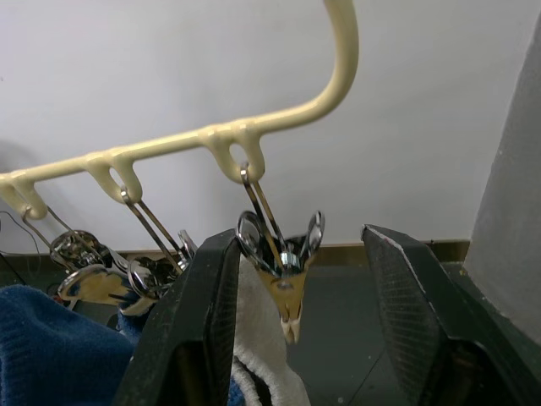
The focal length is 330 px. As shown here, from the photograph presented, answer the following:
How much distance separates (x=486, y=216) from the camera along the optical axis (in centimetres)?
87.5

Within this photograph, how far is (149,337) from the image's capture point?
62 millimetres

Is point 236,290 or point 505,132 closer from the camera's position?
point 236,290

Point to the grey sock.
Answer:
(259,337)

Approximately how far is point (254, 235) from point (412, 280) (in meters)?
0.06

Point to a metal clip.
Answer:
[283, 259]

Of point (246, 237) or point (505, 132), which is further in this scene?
point (505, 132)

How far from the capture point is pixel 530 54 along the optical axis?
0.70 meters

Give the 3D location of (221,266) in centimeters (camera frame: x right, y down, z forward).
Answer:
(-1.1, 1.5, 7.7)

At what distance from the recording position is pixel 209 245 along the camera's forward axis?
3.45 inches

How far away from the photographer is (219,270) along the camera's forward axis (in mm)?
75

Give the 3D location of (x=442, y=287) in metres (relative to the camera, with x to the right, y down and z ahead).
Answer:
(0.035, 0.017, 0.067)

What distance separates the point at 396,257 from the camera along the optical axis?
0.08 metres

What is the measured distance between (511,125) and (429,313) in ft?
2.97

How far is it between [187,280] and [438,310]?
0.05 meters

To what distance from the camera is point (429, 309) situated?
0.208ft

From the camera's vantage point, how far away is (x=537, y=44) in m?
0.68

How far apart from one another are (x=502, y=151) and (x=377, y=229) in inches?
35.14
